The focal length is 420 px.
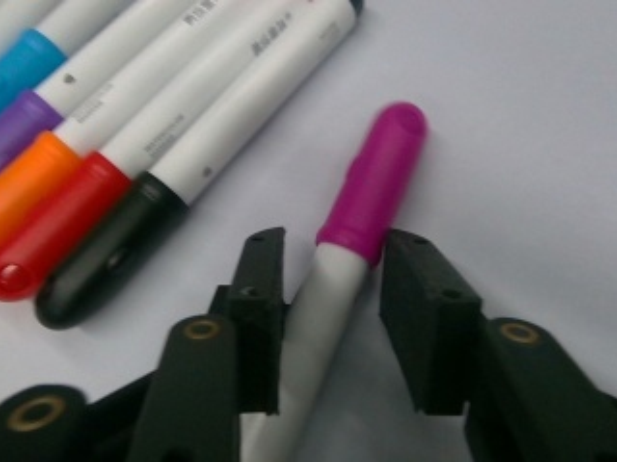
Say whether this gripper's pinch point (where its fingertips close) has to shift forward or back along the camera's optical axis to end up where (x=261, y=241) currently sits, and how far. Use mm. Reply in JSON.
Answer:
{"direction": "back", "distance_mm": 22}

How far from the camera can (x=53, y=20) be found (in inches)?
5.36

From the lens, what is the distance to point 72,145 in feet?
0.391

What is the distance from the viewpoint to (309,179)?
4.96 inches

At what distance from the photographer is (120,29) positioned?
0.133 meters

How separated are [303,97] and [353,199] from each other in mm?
43

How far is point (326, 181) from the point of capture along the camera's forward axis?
0.126 meters

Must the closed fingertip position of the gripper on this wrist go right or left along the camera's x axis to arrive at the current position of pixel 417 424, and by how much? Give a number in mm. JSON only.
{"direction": "right", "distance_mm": 22}

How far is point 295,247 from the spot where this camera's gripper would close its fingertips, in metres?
0.011

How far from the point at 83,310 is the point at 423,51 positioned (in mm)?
129

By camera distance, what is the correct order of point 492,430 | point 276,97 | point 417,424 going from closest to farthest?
point 492,430 → point 417,424 → point 276,97

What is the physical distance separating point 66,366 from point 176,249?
4.3 centimetres

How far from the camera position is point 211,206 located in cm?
12.4

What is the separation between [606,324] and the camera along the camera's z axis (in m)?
0.108

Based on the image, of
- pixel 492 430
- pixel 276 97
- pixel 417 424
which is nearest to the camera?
pixel 492 430

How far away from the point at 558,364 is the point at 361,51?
0.114m

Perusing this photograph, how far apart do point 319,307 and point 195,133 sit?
0.060m

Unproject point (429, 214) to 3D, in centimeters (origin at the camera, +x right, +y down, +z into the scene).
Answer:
(3.4, -0.5, 12.0)

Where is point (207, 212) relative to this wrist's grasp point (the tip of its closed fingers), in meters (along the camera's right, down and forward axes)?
(-0.035, -0.012, 0.011)

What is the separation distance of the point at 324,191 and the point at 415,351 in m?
0.060

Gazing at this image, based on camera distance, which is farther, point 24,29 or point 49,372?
point 24,29

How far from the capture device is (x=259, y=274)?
7.7cm

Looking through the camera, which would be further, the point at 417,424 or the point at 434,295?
the point at 417,424

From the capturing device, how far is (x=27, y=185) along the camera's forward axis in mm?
116

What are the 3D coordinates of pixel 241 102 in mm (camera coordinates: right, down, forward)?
(-20, -38, 123)

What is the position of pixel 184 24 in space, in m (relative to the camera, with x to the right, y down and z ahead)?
(-0.040, -0.067, 0.133)

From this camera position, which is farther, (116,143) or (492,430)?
(116,143)
